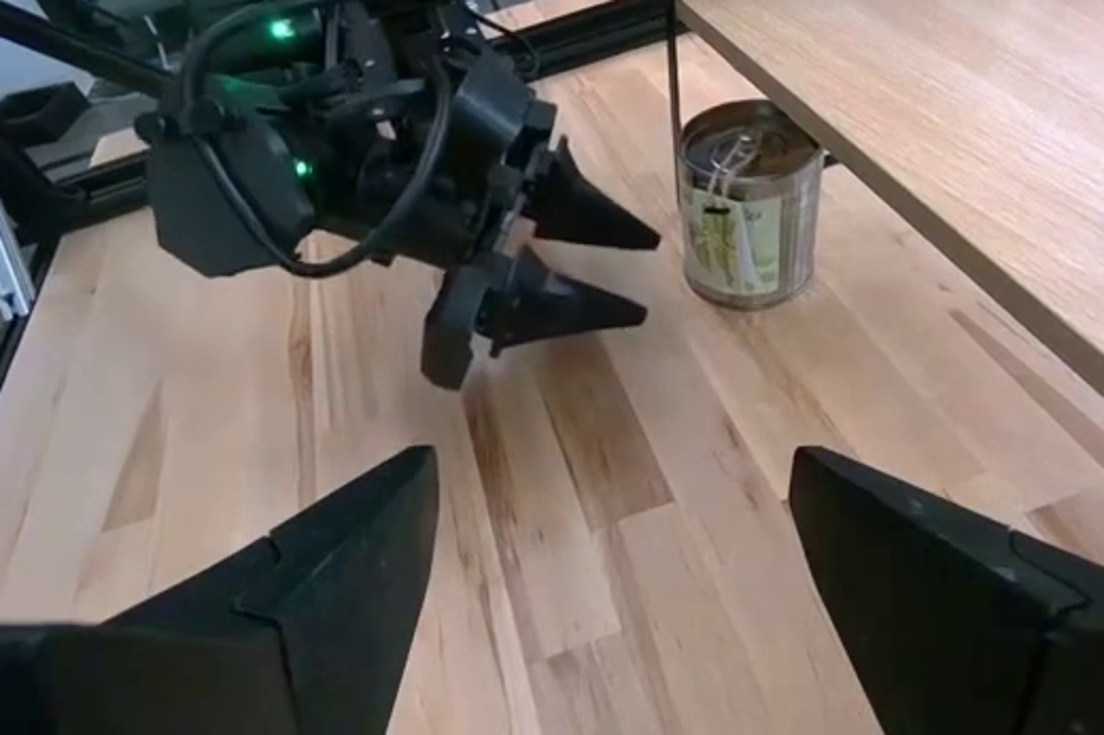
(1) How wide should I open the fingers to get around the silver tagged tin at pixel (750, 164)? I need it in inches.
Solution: 2.8 inches
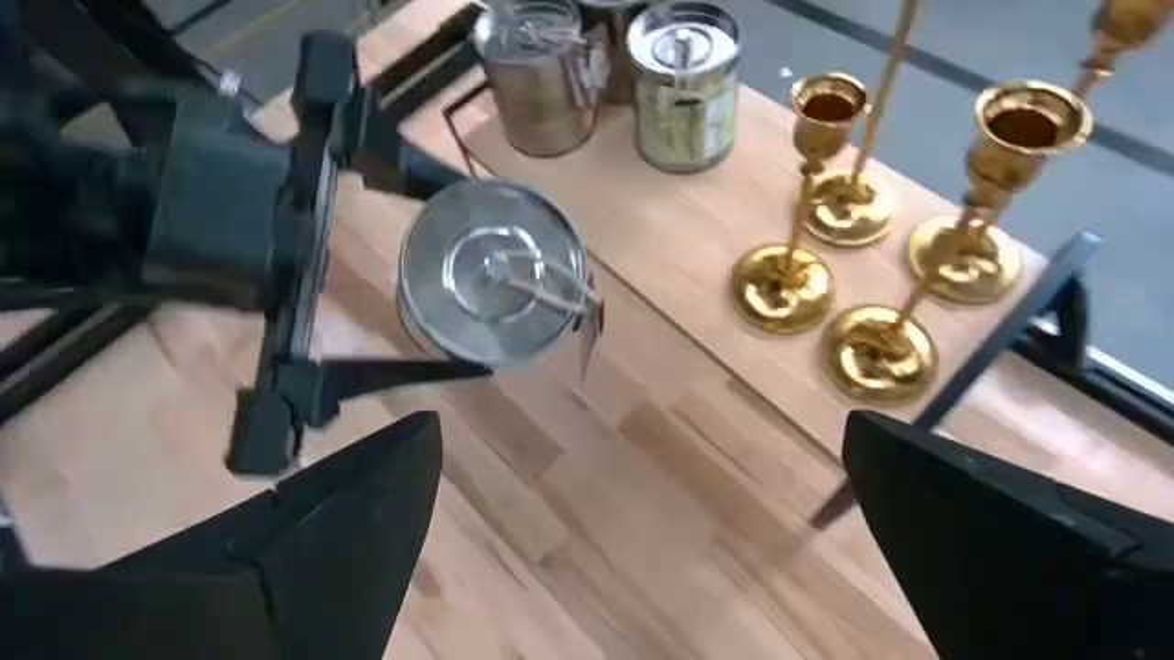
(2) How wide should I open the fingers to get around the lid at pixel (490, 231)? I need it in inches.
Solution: 2.9 inches
